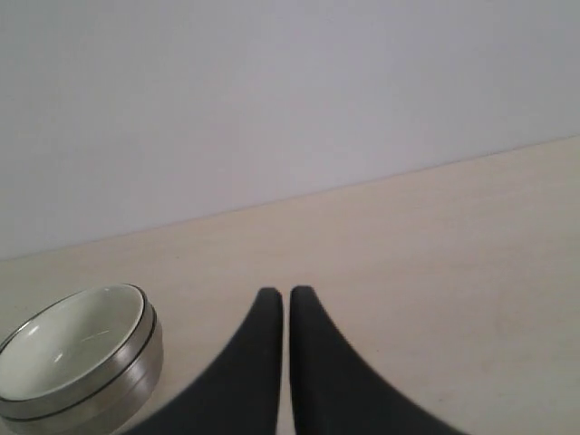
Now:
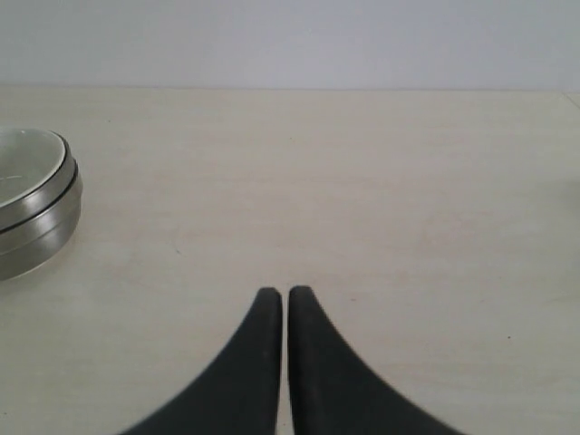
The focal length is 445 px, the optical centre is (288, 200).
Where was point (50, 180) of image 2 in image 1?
[134, 332]
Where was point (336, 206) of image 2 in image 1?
[401, 299]
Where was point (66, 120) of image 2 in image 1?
[140, 266]
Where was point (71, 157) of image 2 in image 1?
[148, 304]
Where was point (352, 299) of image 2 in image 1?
[439, 399]
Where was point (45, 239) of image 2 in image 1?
[137, 389]
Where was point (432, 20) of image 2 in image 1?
[450, 100]
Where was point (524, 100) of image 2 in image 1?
[566, 149]
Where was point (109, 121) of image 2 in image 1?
[177, 258]
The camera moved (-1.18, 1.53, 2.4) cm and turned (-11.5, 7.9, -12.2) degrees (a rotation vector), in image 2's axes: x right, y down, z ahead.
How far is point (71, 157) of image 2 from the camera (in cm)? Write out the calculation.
Same point in image 1: (148, 304)
Lens distortion: small
With the camera's turn undone = (148, 304) rotated by (11.5, -7.9, 12.2) degrees = (71, 177)
Shift in y = 177 - 157 = 20 px
Pixels from centre = 177 - 200 = -23 px
Depth = (focal length × move down - pixels from centre × move ahead) / shift = (445 × 1.53 - (-23) × 2.4) / 20 = (680.85 - (-55.2)) / 20 = 736.05 / 20 = 36.8 cm
